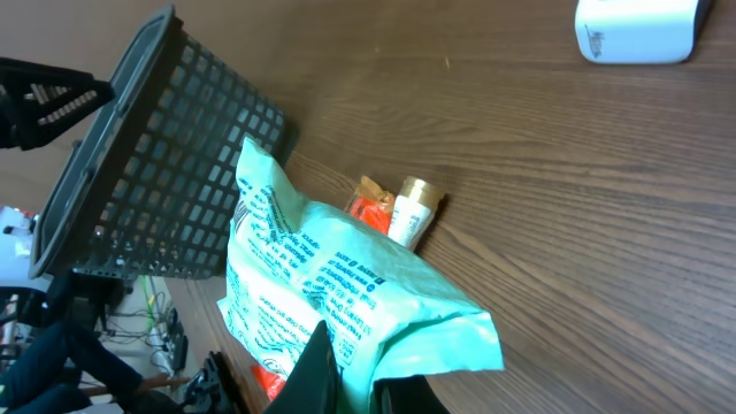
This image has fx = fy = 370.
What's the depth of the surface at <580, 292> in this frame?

The surface at <580, 292> sits 31.3cm from the camera.

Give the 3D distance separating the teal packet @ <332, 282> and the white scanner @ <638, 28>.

The distance separating the teal packet @ <332, 282> and the white scanner @ <638, 28> is roughly 36.8cm.

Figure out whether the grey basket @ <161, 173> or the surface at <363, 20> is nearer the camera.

Measured from the camera, the closer of the surface at <363, 20> and the grey basket @ <161, 173> is the grey basket @ <161, 173>.

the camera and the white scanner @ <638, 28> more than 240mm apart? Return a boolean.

true

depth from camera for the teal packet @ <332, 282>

The teal packet @ <332, 282> sits 8.9cm from the camera.

